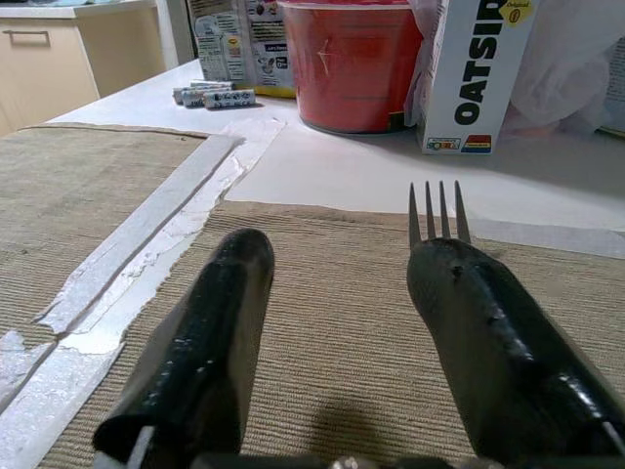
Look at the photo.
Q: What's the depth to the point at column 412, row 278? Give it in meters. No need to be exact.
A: 0.11 meters
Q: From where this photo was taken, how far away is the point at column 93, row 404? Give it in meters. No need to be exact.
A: 0.11 meters
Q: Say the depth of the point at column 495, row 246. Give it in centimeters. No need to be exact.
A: 17 centimeters
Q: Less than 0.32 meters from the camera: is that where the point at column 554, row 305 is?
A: yes
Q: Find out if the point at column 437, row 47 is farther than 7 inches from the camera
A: yes
